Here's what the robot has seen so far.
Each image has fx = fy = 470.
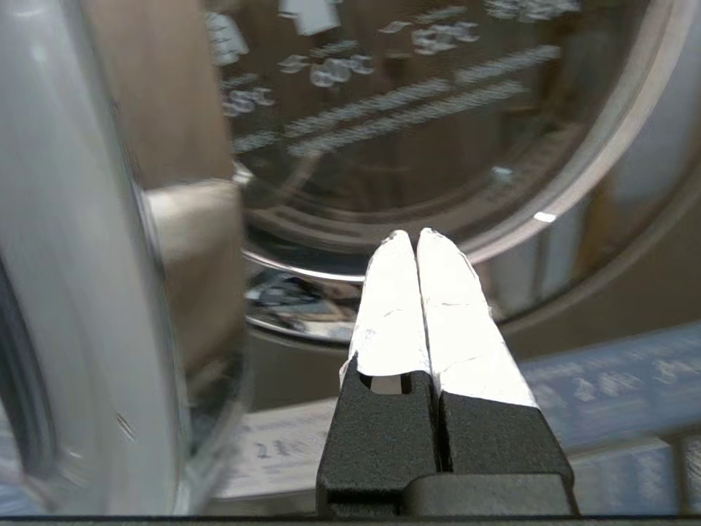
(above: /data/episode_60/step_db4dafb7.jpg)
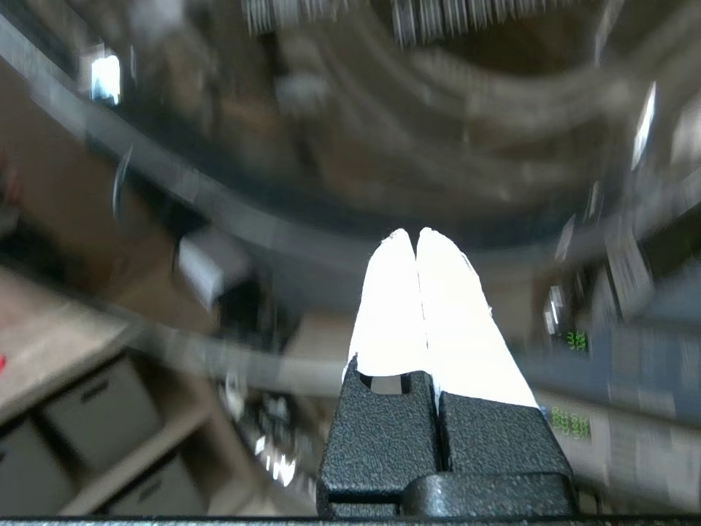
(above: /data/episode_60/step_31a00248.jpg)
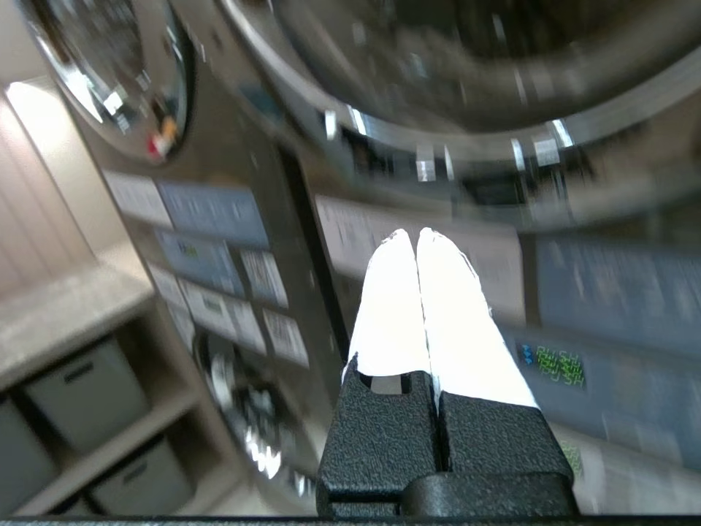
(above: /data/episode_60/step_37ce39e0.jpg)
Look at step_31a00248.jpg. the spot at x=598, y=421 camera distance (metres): 0.53
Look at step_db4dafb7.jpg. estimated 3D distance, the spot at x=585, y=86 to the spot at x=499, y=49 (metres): 0.07
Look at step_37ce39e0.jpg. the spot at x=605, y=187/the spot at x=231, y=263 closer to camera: spot at x=605, y=187
